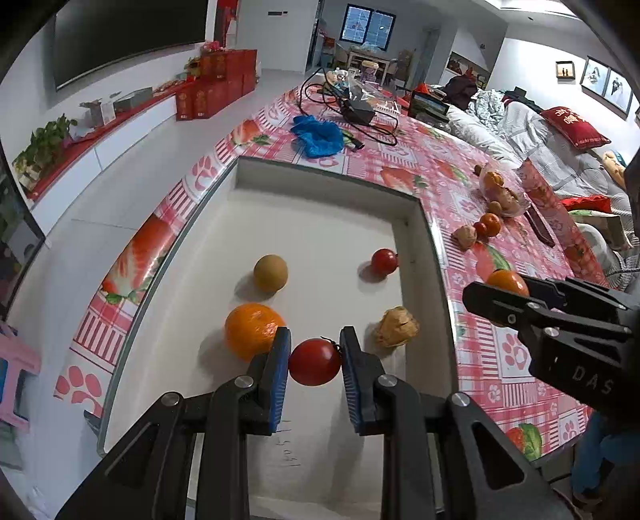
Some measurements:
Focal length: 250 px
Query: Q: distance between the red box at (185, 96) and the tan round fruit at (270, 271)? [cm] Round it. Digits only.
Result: 220
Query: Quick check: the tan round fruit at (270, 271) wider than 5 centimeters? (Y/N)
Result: N.
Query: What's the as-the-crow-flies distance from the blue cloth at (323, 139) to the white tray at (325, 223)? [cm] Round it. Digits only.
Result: 19
